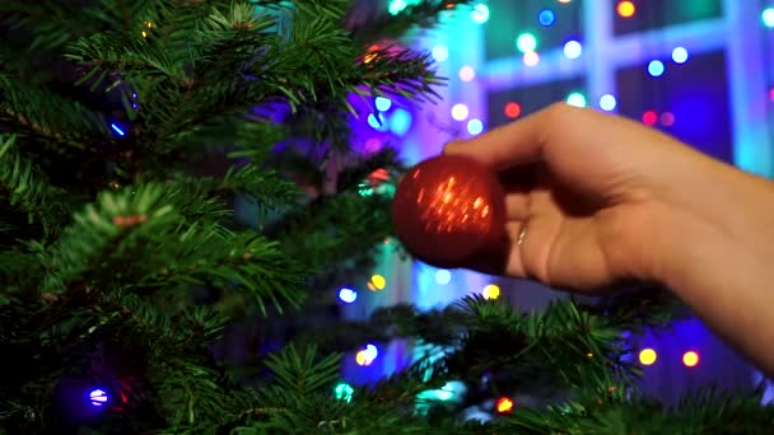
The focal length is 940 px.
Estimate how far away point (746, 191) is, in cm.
46.3
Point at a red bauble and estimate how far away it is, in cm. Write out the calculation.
Position in the image: (448, 210)
Edges: (397, 235), (500, 185)
Size in pixels = sqrt((500 - 397)^2 + (235 - 185)^2) = 114 px
Real size ≈ 6.0 cm
Distance = focal length * real size / size in pixels = 940 * 6.0 / 114 = 49.5 cm
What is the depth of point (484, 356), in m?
0.489
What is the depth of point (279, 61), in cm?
43.2
